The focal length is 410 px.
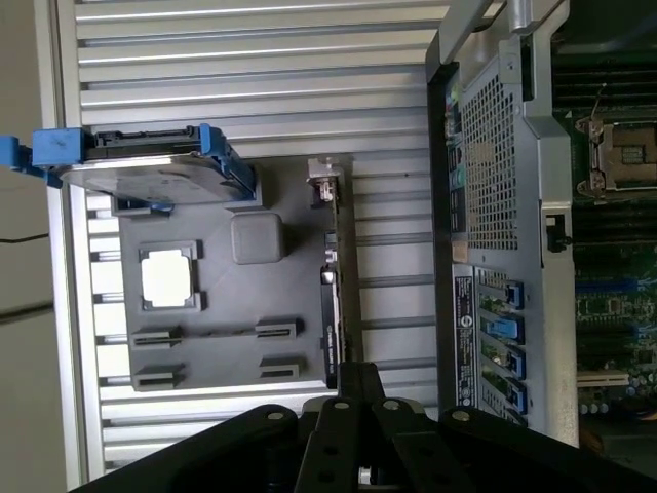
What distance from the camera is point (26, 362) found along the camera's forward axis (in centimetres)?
123.6

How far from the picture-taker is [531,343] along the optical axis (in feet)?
0.740

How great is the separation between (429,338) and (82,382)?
333mm

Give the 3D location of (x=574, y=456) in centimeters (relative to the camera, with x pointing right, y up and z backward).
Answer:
(5.3, -4.4, -8.7)

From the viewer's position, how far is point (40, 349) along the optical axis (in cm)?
123.3

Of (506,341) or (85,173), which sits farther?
(506,341)

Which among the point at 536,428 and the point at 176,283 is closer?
the point at 536,428

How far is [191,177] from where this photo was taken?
26.0cm

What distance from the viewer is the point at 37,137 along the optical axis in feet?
0.708

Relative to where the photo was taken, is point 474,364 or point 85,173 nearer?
point 85,173

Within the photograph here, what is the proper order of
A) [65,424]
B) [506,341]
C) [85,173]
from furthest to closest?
[65,424] > [506,341] > [85,173]

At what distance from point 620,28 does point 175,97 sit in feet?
1.254

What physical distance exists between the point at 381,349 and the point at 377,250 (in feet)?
0.307

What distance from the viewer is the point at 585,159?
35.5 centimetres

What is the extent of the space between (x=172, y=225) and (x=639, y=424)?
1.470 feet

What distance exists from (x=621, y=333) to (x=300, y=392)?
0.297 metres

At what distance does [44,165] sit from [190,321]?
19.2cm

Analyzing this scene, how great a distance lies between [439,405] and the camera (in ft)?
1.216

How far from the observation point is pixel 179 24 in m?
0.376

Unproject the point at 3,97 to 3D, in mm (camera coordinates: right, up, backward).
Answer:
(-1008, 476, -1244)

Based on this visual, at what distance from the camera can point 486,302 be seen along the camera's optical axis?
0.336 meters

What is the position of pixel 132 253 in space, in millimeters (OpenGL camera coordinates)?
(-179, -2, -369)

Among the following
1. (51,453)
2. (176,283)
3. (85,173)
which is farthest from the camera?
(51,453)
